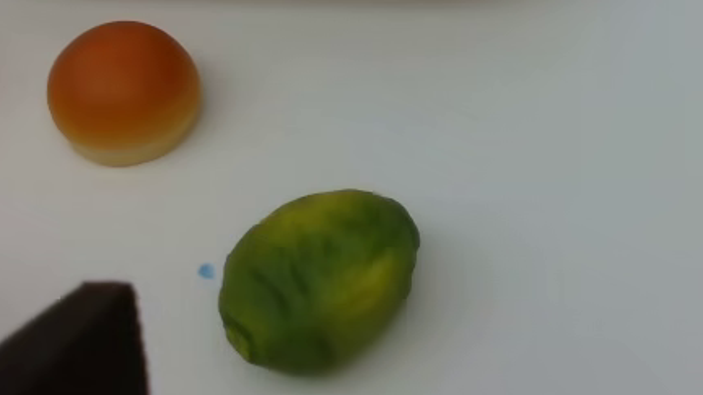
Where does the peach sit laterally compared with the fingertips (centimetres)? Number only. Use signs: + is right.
-16.3
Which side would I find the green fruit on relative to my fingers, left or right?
left
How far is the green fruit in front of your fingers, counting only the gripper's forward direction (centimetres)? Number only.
20.6
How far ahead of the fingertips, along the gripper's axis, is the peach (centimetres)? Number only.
31.3
